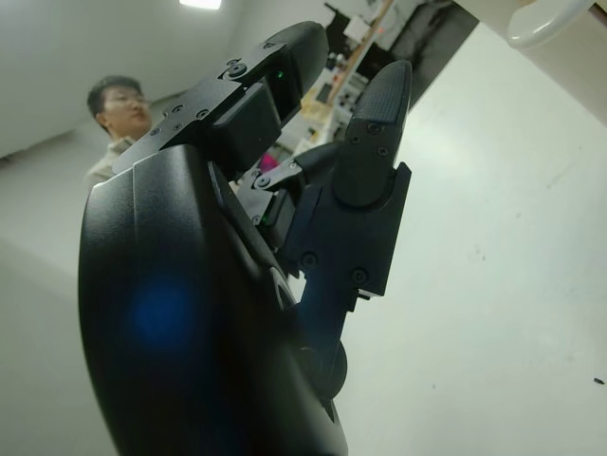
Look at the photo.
Q1. Which is farther away in this picture, point (401, 413) or point (543, 245)? Use a full sentence.
A1. Of point (401, 413) and point (543, 245), the more remote from the camera is point (401, 413).

Q2. Given 70 mm, is point (579, 231) nearer the camera than that? True or false?
A2. False

Q3. Figure out whether point (446, 416) or point (409, 365) is nearer the camera. Use a full sentence.
A3. Of point (446, 416) and point (409, 365), the one nearer the lens is point (446, 416).

Q4. distance camera point (506, 212)
Use a full sentence.
A4. Point (506, 212) lies at roughly 199 mm from the camera.

Q5. Find the real distance, not the image one, between point (401, 413) and point (409, 365). Use a full sentence.
A5. Measured in 3D, the distance from point (401, 413) to point (409, 365) is 33 mm.

Q6. What distance separates point (579, 231) from point (543, 245)? Use a full sentence.
A6. The straight-line distance between point (579, 231) and point (543, 245) is 18 mm.

